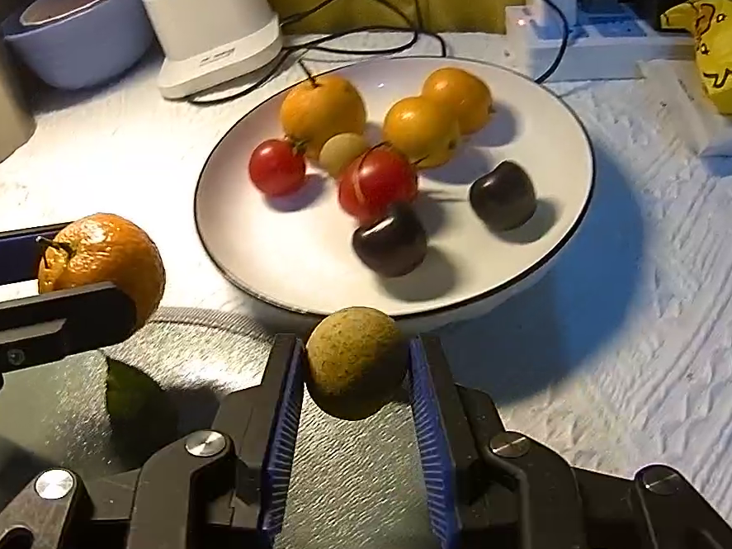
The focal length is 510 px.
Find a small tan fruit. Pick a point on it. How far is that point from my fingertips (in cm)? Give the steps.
Where the fingertips would meet: pixel (359, 354), depth ≈ 12.9 cm
Small tan fruit: pixel (356, 361), depth ≈ 11.1 cm
Forward = object depth - fingertip depth = 11.1 - 12.9 = -1.8 cm
Right of the fingertips ≈ -0.1 cm
Down from the fingertips ≈ -0.4 cm
Distance = sqrt(forward^2 + right^2 + down^2) = sqrt((-1.8)^2 + (-0.1)^2 + (-0.4)^2) = 1.8 cm
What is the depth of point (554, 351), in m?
0.168
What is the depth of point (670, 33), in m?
0.268
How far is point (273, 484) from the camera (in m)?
0.075
